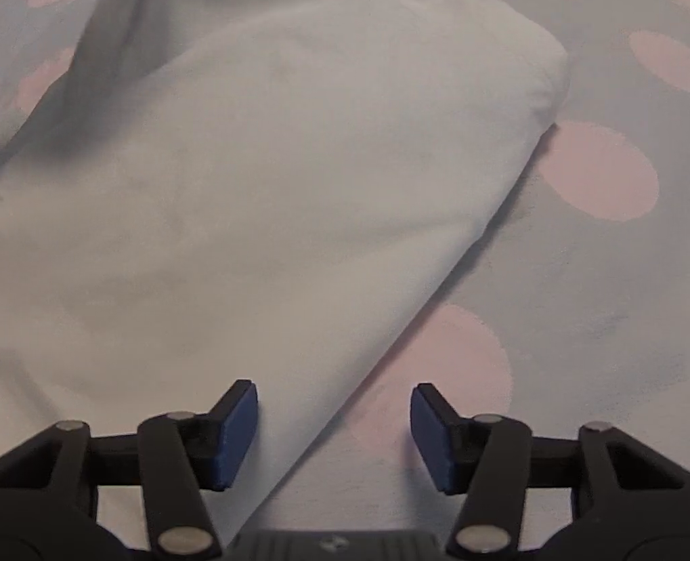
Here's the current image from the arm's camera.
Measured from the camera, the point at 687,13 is 31.3 cm away.
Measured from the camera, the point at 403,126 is 19.9 cm away.
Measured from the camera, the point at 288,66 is 20.6 cm away.
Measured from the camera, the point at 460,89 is 21.1 cm away.
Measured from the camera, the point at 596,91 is 26.3 cm away.
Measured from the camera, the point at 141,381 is 17.4 cm away.
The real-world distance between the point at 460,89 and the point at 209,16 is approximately 13.2 cm.
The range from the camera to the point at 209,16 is 22.7 cm.
